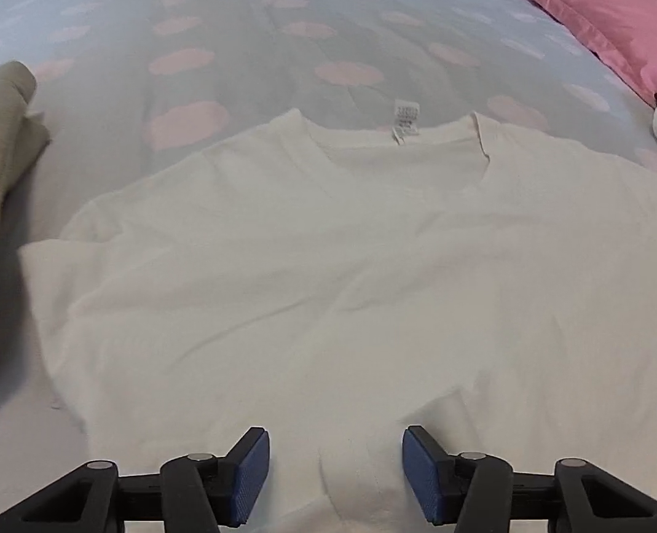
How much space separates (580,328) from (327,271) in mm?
158

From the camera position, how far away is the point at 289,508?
0.521 feet

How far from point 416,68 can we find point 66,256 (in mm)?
422

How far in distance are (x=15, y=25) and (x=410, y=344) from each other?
88.1 cm

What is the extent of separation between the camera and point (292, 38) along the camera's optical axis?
51.4 centimetres

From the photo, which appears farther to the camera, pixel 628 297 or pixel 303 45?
pixel 303 45

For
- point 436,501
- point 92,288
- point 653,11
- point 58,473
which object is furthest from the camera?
point 653,11

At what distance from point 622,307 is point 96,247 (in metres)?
0.336

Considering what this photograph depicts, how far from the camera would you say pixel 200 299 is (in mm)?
233

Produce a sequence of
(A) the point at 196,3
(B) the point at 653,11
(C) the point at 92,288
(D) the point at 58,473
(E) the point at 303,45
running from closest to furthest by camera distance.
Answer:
(D) the point at 58,473 → (C) the point at 92,288 → (E) the point at 303,45 → (A) the point at 196,3 → (B) the point at 653,11

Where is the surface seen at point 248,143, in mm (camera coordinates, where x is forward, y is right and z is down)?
(322, -57, -90)

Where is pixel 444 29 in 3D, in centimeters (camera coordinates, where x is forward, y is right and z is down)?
(62.1, 17.1, -36.9)

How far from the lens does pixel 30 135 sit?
297mm

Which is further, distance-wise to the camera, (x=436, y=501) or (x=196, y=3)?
(x=196, y=3)

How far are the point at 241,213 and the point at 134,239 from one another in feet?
0.224

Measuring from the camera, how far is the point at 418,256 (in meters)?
0.274

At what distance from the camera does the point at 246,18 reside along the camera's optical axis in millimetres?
565

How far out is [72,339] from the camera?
194mm

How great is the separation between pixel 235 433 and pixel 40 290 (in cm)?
12.6

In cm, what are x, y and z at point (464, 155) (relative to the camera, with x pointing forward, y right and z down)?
(36.4, 11.2, -9.5)

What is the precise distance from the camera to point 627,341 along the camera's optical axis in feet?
0.814

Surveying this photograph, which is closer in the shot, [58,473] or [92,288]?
[58,473]

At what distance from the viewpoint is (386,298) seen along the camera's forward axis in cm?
24.8
